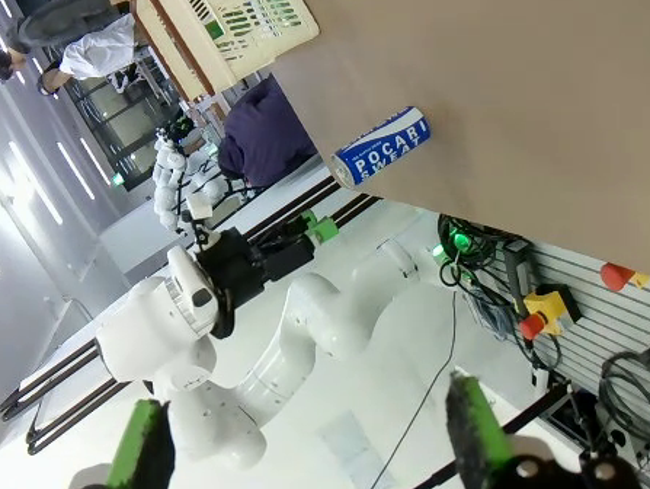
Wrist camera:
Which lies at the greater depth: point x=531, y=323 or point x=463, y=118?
Point x=531, y=323.
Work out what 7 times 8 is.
Seven times eight is 56.
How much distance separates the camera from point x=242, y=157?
2.39 metres.
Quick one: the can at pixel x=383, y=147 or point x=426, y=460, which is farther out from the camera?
Point x=426, y=460.
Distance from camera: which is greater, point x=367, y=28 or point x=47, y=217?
Point x=47, y=217.
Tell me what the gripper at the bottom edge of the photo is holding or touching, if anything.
Nothing; it's empty.
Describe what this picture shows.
A tilted view of a robotics lab shows a drink can on a tan table, a white robot arm with a black gripper, a cream basket, cables and people in the background.
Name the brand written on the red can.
The can is blue, and it says Pocari Sweat.
